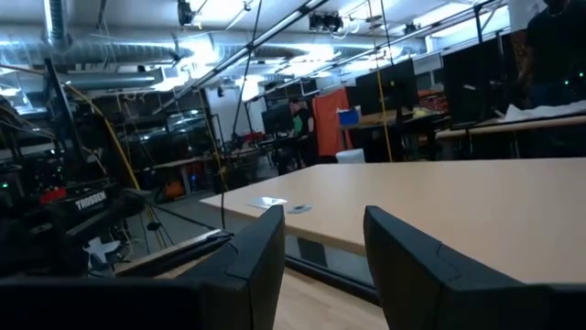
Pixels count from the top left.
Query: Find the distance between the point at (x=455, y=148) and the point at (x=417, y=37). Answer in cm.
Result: ~388.4 cm.
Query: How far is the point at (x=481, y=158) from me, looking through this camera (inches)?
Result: ~91.1 in.
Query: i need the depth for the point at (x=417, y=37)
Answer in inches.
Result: ~216.8 in.
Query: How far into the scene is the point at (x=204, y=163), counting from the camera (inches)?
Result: ~226.6 in.
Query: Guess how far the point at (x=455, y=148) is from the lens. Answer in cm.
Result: ~248.8 cm.
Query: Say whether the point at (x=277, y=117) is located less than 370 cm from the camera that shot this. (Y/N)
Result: N.
